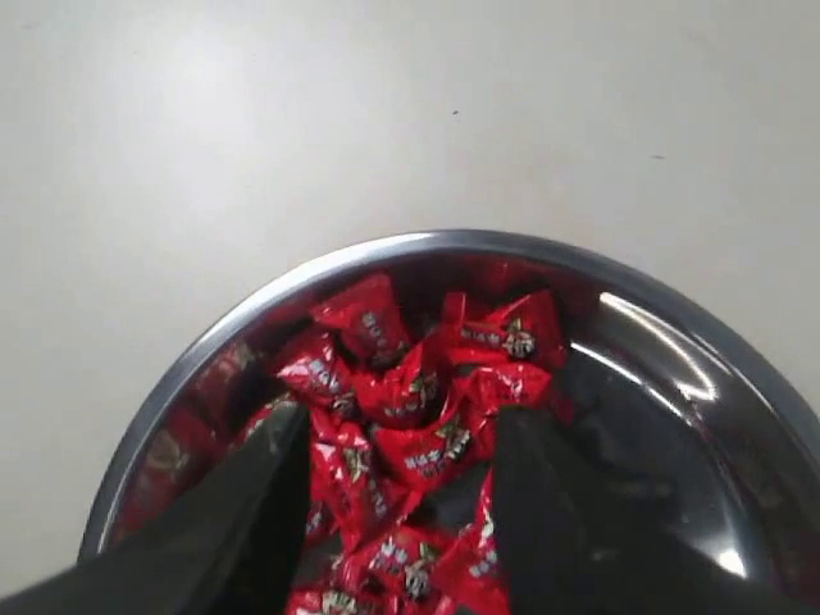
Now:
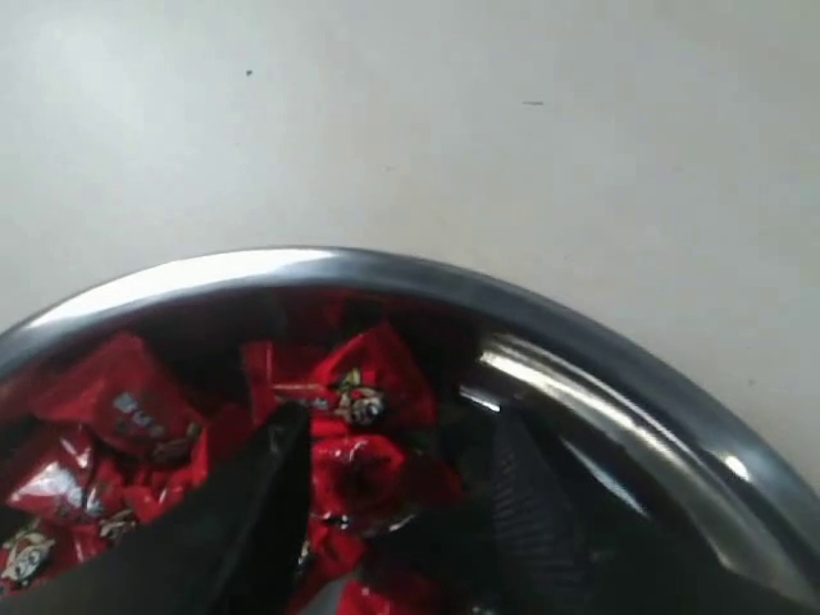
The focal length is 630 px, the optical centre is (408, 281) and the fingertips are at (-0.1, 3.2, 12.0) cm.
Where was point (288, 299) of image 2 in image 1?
[484, 264]
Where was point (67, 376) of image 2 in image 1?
[336, 296]
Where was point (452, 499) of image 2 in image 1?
[568, 418]
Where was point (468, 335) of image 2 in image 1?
[595, 306]
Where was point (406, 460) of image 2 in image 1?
[551, 379]
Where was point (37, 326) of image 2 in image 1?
[326, 260]
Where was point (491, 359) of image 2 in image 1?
[606, 325]
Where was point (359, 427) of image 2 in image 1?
[516, 358]
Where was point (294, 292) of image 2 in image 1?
[488, 260]
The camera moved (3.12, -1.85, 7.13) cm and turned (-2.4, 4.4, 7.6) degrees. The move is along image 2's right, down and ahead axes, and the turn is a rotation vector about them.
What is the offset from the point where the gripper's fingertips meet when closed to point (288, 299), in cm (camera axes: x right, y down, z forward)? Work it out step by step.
Match in image 1: (484, 264)
Lens distortion: small
Corrected for the turn = (484, 264) rotated by (2.4, -4.4, -7.6) degrees = (431, 231)
Shift in x = 431 − 288 = 143 px
Pixels from centre = 431 − 408 = 23 px
Depth = (focal length × move right − pixels from centre × move ahead) ÷ shift = (630 × 3.12 − 23 × 7.13) ÷ 143 = (1965.6 − 163.99) ÷ 143 = 1801.61 ÷ 143 = 12.6 cm
Right of the camera = (x − centre x) × depth ÷ focal length = (288 − 408) × 12.6 ÷ 630 = -2.4 cm
Down from the camera = (y − centre y) × depth ÷ focal length = (299 − 281) × 12.6 ÷ 630 = 0.4 cm
Offset = (right, down, depth) − fingertips = (-2.4, 0.4, 12.6) − (-0.1, 3.2, 12.0) = (-2.3, -2.8, 0.6) cm
Would closing now pinch that exact spot? no
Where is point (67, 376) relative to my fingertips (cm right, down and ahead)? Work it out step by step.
Match in image 1: (336, 296)
Lens distortion: small
Corrected for the turn = (336, 296) rotated by (2.4, -4.4, -7.6) degrees = (288, 282)
Shift in x = 288 − 67 = 221 px
Pixels from centre = 288 − 408 = -120 px
Depth = (focal length × move right − pixels from centre × move ahead) ÷ shift = (630 × 3.12 − (-120) × 7.13) ÷ 221 = (1965.6 − (-855.6)) ÷ 221 = 2821.2 ÷ 221 = 12.8 cm
Right of the camera = (x − centre x) × depth ÷ focal length = (67 − 408) × 12.8 ÷ 630 = -6.9 cm
Down from the camera = (y − centre y) × depth ÷ focal length = (376 − 281) × 12.8 ÷ 630 = 1.9 cm
Offset = (right, down, depth) − fingertips = (-6.9, 1.9, 12.8) − (-0.1, 3.2, 12.0) = (-6.8, -1.3, 0.8) cm
Would closing now pinch that exact spot? no
